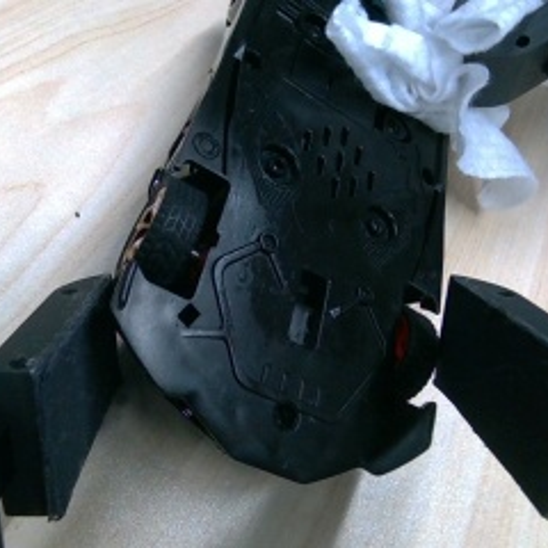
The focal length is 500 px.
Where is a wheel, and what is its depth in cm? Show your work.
Location: (165, 256)
Edge pixels: (164, 286), (177, 182)
Apparent size = sqrt((177 - 164)^2 + (286 - 182)^2) = 105 px
Real size ≈ 1.7 cm
Depth = focal length * real size / apparent size = 500 * 1.7 / 105 = 8.1 cm
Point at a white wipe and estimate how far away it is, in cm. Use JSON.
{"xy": [405, 55], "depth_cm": 11.2}
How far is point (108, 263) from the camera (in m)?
0.118
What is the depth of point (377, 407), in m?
0.084
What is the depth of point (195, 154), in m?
0.084
